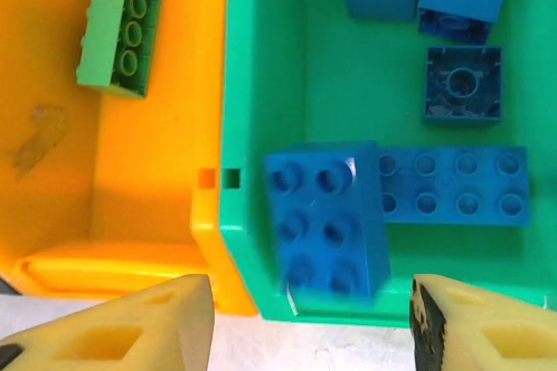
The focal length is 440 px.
which way does the green lego at <119, 40> need to move to get to the blue brick at <324, 186>? left or right?
1. right 2. left
1

If the robot picked up the green lego at <119, 40> and carried it to the blue brick at <324, 186>, would that object end up farther from the camera or closer to it than where it started?
1. closer 2. farther
1

